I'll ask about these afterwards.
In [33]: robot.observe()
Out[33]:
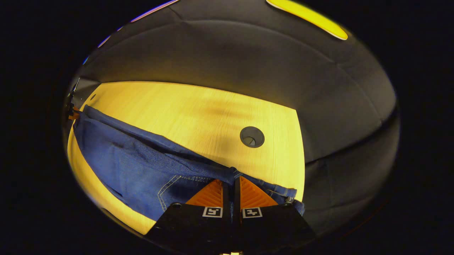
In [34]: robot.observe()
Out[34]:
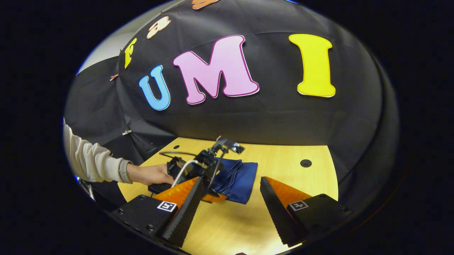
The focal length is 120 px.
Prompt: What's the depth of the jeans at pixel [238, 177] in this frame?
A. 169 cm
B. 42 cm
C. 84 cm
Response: B

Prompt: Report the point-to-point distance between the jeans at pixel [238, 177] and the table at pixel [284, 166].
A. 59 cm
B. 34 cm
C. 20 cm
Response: C

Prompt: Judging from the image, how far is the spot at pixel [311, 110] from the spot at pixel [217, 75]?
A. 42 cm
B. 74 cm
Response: A

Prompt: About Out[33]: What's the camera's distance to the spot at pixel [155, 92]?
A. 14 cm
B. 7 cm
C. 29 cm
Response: C

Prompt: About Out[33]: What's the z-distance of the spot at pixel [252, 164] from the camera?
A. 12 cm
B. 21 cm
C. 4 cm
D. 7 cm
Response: B

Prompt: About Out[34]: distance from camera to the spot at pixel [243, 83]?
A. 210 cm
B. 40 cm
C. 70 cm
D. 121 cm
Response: B

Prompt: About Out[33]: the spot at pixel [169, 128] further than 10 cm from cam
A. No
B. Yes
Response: B

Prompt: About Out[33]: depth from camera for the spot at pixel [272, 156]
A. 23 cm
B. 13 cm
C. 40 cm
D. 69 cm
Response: A

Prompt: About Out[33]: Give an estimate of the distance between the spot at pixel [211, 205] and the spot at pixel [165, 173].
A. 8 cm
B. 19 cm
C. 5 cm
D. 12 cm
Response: D

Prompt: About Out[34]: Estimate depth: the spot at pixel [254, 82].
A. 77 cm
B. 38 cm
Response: B

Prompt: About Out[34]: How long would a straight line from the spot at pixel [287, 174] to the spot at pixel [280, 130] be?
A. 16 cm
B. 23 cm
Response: B

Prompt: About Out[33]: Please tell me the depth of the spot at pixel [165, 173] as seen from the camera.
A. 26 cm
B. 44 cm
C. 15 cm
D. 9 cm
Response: C

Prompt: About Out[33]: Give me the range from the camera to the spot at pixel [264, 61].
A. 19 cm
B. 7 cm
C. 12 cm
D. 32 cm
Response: A

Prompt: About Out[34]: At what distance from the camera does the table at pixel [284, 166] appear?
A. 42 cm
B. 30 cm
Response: A

